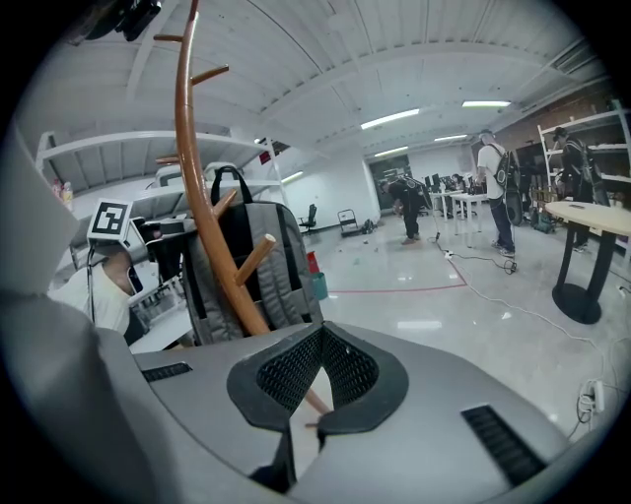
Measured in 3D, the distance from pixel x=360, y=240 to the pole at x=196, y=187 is 366.8cm.
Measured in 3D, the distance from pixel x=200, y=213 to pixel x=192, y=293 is 13.5cm.
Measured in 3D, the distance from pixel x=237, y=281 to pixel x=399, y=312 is 130.7cm.
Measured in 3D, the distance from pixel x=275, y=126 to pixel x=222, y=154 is 168.3cm.
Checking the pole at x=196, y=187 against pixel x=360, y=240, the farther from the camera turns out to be pixel x=360, y=240.
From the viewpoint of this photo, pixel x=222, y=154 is 110.1cm away.
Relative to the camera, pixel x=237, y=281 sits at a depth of 19.5cm.
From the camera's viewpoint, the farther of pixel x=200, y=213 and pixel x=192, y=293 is pixel x=192, y=293.
